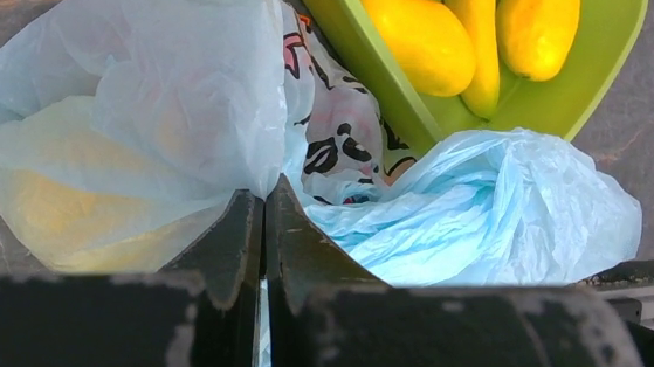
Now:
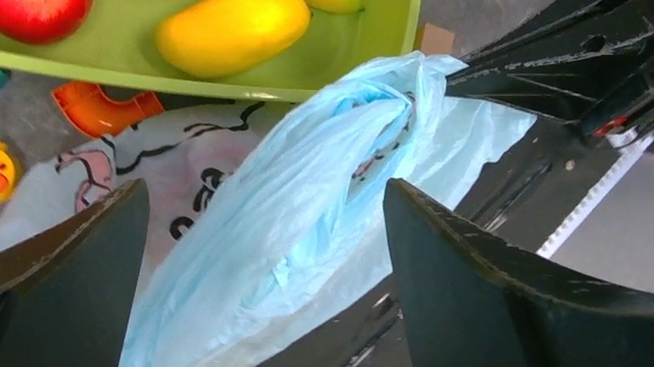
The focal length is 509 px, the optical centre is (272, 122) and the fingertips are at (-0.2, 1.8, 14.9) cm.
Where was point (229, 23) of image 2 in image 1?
[422, 32]
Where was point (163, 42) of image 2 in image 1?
out of view
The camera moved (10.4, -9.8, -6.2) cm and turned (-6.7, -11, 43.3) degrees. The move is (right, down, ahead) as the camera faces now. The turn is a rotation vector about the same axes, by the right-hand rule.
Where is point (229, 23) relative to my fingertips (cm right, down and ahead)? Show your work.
Same point in image 1: (422, 32)
Lens distortion: small
Corrected for the turn = (422, 32) rotated by (6.7, 11, -43.3) degrees = (395, -158)
Parallax in y = -158 - 23 = -181 px
Pixels from centre = -158 - 122 = -280 px
Depth = (focal length * move down - pixels from centre * move ahead) / parallax = (509 * (-9.8) - (-280) * (-6.2)) / (-181) = (-4988.2 - 1736) / (-181) = -6724.2 / (-181) = 37.2 cm
Right of the camera = (x - centre x) * depth / focal length = (229 - 272) * 37.2 / 509 = -3.1 cm
Down from the camera = (y - centre y) * depth / focal length = (23 - 122) * 37.2 / 509 = -7.2 cm
Offset = (right, down, depth) - fingertips = (-3.1, -7.2, 37.2) - (-0.2, 1.8, 14.9) = (-2.9, -9.0, 22.3) cm
Would the fingertips close on that exact spot? no
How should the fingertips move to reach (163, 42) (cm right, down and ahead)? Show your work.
Same point in image 1: out of view, so can't triangulate
Depth by eye ≈ 36.6 cm
Right of the camera = (x - centre x) * depth / focal length = (163 - 272) * 36.6 / 509 = -7.8 cm
Down from the camera = (y - centre y) * depth / focal length = (42 - 122) * 36.6 / 509 = -5.8 cm
Offset = (right, down, depth) - fingertips = (-7.8, -5.8, 36.6) - (-0.2, 1.8, 14.9) = (-7.6, -7.6, 21.7) cm
Would the fingertips close on that exact spot? no
